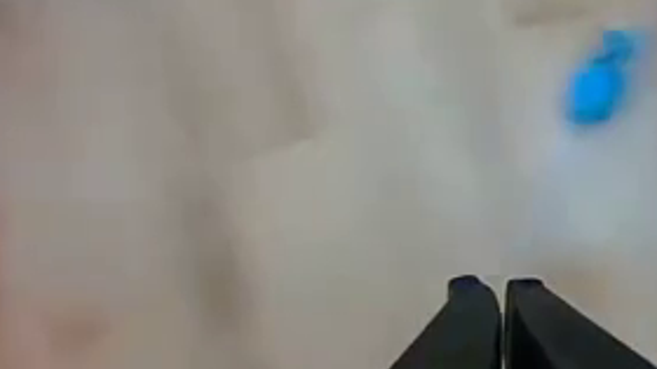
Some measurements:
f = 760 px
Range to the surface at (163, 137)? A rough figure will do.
13 in

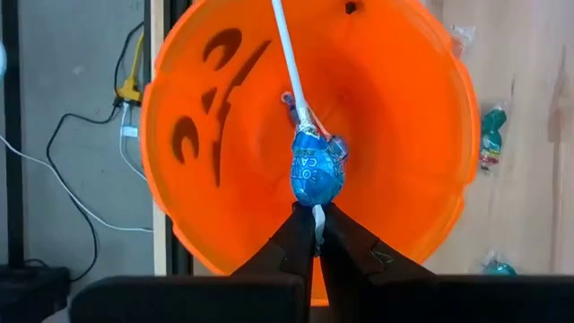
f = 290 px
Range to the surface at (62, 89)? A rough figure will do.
46 in

